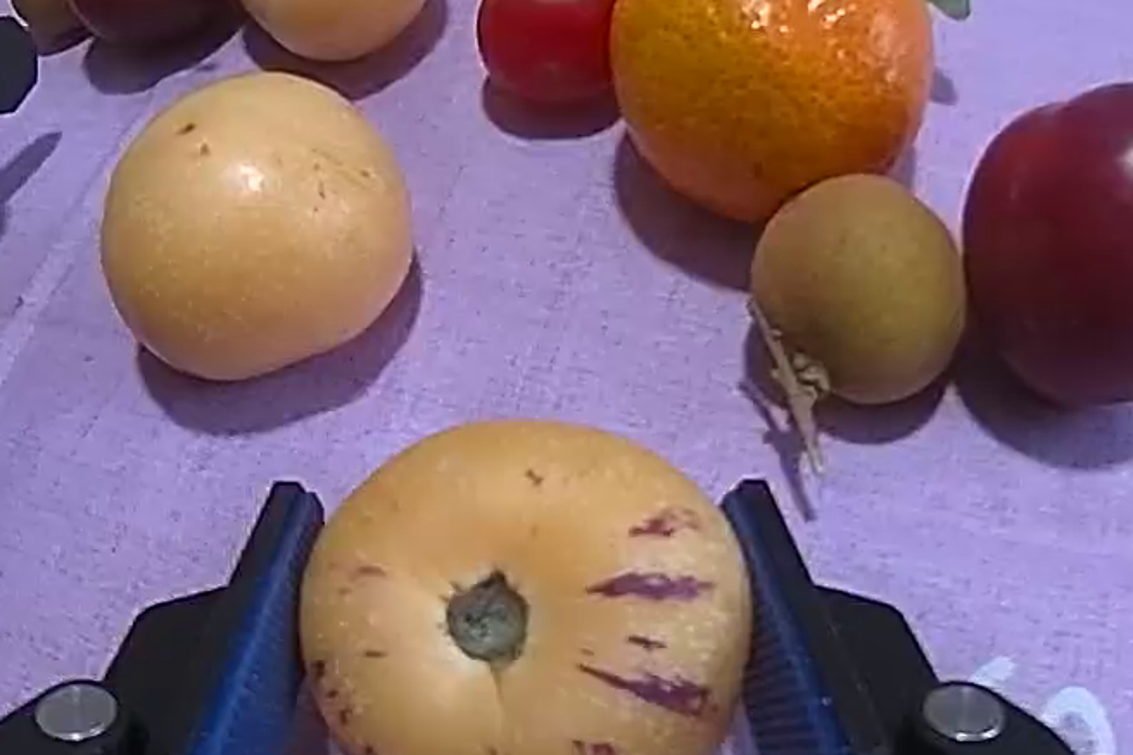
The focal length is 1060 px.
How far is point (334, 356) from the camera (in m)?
0.157
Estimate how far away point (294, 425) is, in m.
0.151
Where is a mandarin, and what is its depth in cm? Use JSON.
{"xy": [776, 35], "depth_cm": 13.4}
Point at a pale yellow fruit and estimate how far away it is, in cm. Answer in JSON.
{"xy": [258, 239], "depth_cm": 13.5}
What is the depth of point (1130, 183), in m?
0.109
